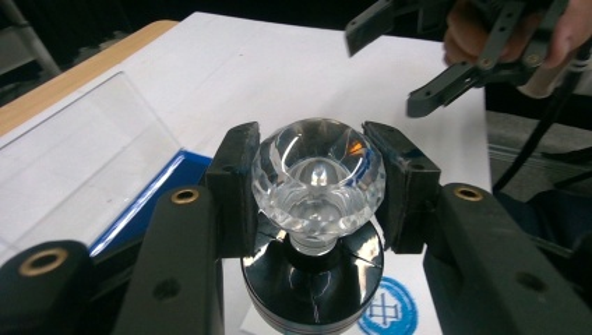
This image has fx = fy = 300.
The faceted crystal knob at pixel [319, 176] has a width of 3.9 cm.
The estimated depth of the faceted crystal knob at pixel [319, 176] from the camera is 9.1 cm.
